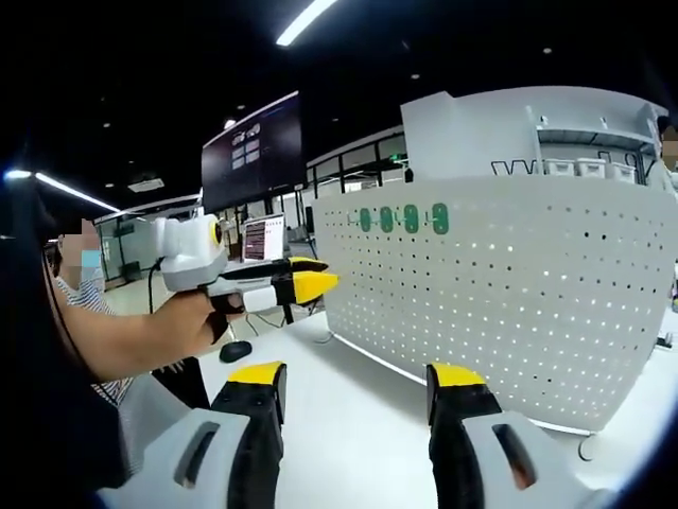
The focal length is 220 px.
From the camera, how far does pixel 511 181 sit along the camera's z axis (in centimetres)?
19.7

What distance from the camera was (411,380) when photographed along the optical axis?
385mm

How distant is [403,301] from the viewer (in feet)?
1.241

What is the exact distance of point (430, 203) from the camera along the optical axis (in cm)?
30.0

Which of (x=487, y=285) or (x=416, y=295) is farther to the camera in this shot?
(x=416, y=295)

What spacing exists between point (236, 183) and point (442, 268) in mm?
792

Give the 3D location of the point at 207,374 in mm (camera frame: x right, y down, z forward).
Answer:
(-339, 300, 437)

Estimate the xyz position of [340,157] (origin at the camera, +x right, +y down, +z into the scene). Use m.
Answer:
(0.004, -2.030, 4.387)

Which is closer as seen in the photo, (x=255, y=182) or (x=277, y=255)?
(x=255, y=182)

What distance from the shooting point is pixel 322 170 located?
16.480 ft

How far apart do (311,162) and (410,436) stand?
215.89 inches

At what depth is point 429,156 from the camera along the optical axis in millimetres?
2571

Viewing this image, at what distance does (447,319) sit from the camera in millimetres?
311

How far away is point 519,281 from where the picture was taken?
212 millimetres

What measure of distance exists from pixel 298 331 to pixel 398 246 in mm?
440

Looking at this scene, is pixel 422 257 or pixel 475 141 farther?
pixel 475 141

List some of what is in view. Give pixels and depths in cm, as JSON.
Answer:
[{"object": "white table", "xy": [349, 415], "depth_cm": 32.0}, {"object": "dark wall screen", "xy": [254, 154], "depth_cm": 71.4}, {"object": "board", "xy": [508, 287], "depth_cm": 22.7}, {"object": "small monitor", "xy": [260, 234], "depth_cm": 91.5}]

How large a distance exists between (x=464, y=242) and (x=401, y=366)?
0.291 meters
